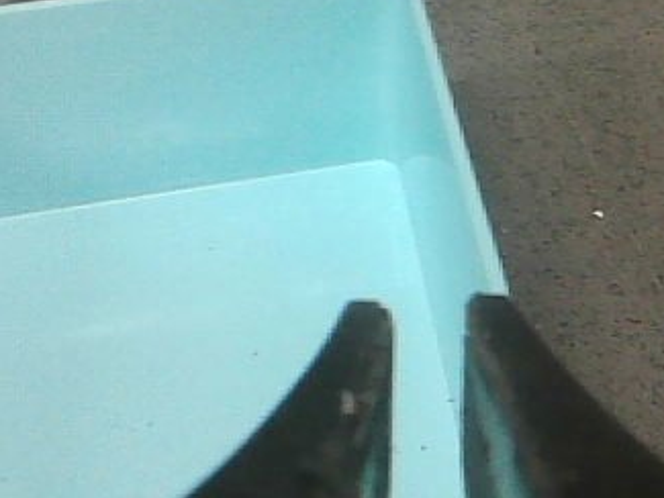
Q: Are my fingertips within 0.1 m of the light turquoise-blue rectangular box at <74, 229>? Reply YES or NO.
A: NO.
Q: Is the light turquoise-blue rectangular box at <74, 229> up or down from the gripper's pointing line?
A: Down.
